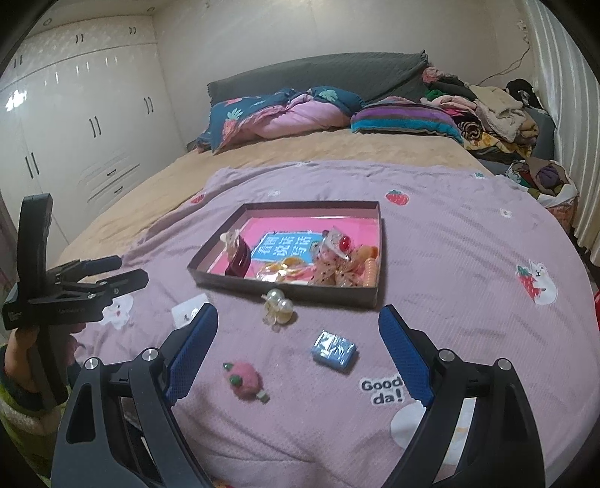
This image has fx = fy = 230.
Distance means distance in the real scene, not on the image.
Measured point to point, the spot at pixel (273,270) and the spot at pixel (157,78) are 3125 millimetres apart.
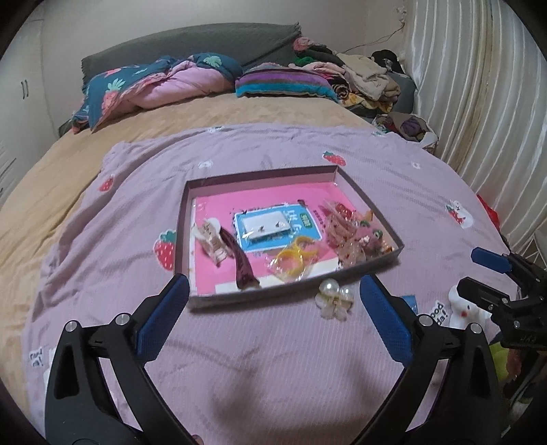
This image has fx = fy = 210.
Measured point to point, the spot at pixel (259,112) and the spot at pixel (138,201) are 652 millimetres apart.
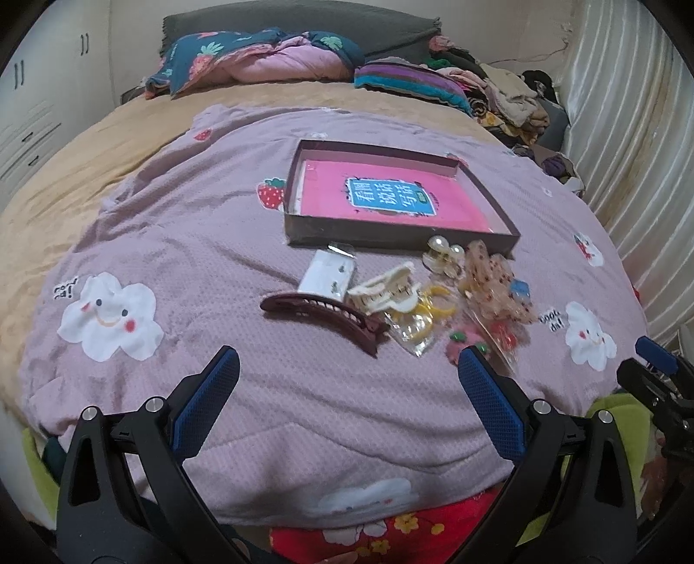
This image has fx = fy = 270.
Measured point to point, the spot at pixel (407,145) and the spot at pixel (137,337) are 588 millimetres apart.
